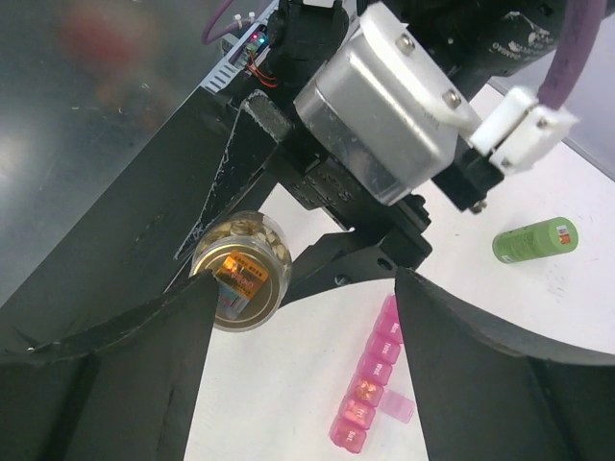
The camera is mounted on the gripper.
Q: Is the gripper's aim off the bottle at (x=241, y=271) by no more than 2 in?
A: yep
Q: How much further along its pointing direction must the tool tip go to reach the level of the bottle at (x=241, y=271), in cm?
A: 1.0 cm along the approach axis.
